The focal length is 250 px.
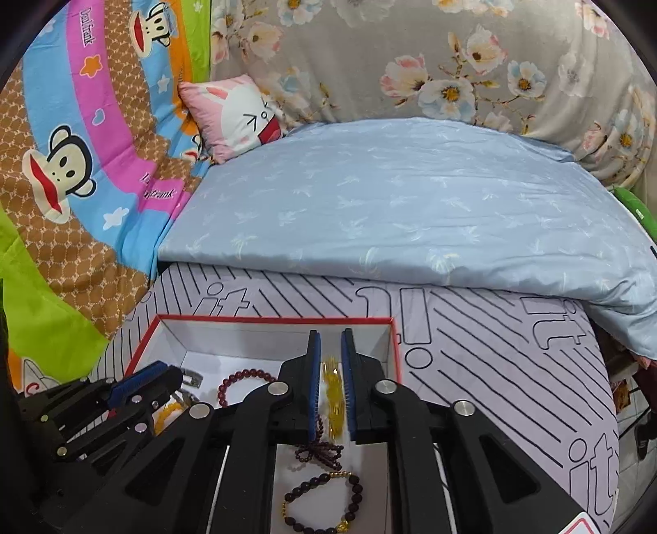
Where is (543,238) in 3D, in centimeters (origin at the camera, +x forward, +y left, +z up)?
(27.9, -31.9, 5.7)

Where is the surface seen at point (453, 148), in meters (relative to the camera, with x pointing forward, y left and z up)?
(0.602, -0.356, 0.367)

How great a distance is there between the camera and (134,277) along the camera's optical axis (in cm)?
35.2

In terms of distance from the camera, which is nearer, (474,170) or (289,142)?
(474,170)

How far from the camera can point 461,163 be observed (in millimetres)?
508

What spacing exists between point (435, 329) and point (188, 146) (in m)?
0.796

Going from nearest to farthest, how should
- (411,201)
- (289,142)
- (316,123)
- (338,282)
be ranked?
1. (338,282)
2. (411,201)
3. (289,142)
4. (316,123)

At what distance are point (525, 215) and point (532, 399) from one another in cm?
31.3

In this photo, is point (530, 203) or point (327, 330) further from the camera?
point (530, 203)

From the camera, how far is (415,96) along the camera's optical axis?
731 millimetres

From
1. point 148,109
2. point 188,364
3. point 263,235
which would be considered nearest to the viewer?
point 188,364

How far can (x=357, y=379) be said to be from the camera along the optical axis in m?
0.084

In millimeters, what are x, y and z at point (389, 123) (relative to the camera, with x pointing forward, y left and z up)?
(794, -216, 557)

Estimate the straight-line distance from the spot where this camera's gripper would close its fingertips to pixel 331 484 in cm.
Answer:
12.1

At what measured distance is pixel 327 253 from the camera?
0.303 m

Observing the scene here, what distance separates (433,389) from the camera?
0.195 m

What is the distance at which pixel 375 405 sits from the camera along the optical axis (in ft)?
0.238

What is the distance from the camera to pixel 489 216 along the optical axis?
1.080ft

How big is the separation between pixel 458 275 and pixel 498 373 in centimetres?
11.9

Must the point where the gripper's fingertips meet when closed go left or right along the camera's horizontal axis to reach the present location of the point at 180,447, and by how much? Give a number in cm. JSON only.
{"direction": "left", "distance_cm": 4.2}

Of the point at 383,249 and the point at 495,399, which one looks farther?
the point at 383,249

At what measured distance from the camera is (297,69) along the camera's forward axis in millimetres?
731

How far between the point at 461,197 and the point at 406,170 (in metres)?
0.150

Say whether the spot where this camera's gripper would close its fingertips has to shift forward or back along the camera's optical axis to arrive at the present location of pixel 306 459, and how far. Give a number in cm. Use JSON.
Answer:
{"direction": "forward", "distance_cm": 3.2}

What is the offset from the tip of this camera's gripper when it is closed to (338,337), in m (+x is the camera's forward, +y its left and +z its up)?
(0.071, -0.006, -0.012)

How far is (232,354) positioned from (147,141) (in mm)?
651

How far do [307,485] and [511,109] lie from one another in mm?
1149
